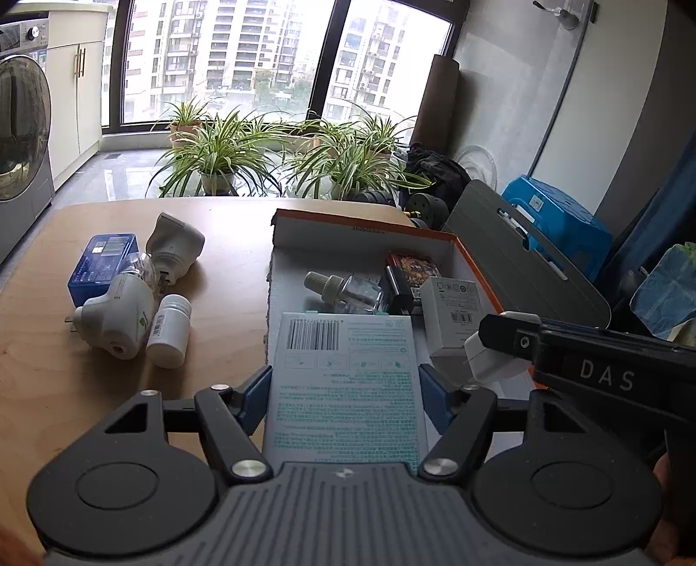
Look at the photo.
The distance between the lens and the orange-rimmed cardboard tray at (471, 267) is 36 cm.
The distance between the lens and the wooden table at (226, 244) is 36 cm.
Between the spot at (371, 356) and the spot at (151, 435), the one lying at greater depth is the spot at (371, 356).
